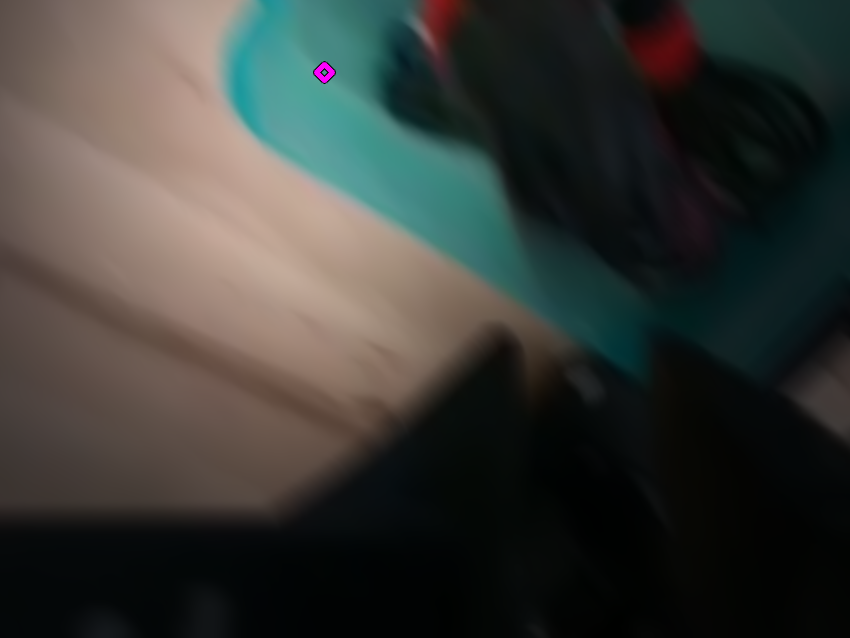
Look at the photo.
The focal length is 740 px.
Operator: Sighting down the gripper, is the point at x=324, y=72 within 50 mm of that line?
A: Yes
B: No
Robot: B: No
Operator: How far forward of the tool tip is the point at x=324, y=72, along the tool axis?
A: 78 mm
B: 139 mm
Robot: B: 139 mm
